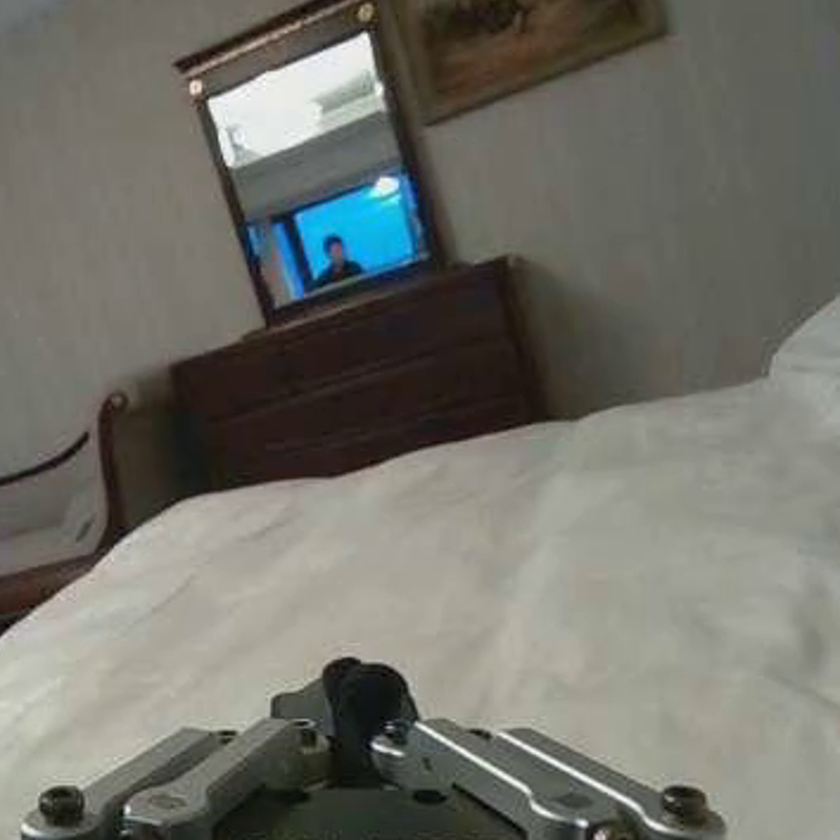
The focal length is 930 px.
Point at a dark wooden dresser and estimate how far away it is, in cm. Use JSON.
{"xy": [395, 371], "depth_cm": 289.8}
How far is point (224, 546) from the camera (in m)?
1.140
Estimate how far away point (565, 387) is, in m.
3.261
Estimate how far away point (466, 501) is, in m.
1.016
